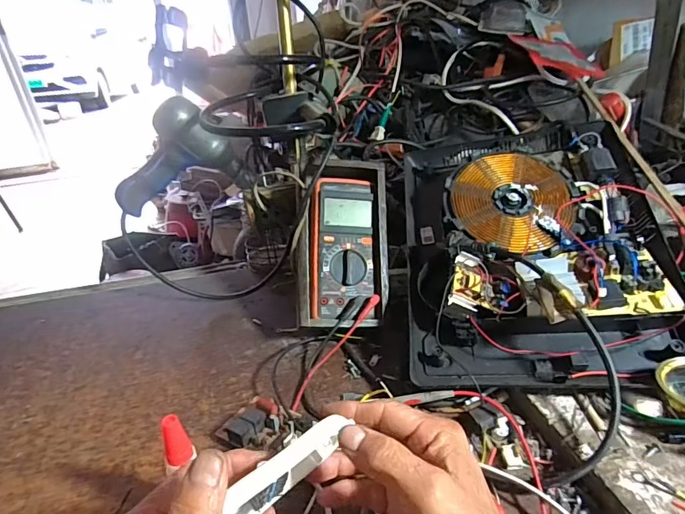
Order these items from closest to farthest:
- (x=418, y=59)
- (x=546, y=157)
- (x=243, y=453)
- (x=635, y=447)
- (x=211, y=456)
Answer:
(x=211, y=456)
(x=243, y=453)
(x=635, y=447)
(x=546, y=157)
(x=418, y=59)

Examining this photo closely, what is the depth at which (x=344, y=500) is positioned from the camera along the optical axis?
0.975 ft

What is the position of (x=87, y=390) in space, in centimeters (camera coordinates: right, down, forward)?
(-26.7, 14.0, 47.4)

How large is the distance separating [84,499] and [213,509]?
23.0cm

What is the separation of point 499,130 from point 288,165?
418mm

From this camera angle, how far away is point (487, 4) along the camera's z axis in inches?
36.93

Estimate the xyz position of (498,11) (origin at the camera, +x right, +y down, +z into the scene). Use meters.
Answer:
(0.316, -0.496, 0.869)

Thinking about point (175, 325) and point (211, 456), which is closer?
point (211, 456)

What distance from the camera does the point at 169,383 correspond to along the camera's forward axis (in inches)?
18.84

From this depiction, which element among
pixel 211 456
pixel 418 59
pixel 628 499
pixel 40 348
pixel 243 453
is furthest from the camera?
pixel 418 59

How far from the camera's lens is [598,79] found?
754 mm

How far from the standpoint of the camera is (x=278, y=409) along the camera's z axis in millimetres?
428

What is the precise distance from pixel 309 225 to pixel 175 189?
2.245m

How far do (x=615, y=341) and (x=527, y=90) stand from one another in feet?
1.808

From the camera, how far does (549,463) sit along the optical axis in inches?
14.75

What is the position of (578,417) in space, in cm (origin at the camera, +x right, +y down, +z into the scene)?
(21.3, 14.5, 38.4)

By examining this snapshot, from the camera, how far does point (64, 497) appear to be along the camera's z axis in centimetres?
37.3

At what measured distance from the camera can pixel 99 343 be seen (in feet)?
1.773

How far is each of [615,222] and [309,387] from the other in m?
0.393

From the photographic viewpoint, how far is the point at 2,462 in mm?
401

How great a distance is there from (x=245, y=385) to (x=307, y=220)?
0.194m

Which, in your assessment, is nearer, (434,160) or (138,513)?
(138,513)

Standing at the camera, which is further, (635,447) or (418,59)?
(418,59)
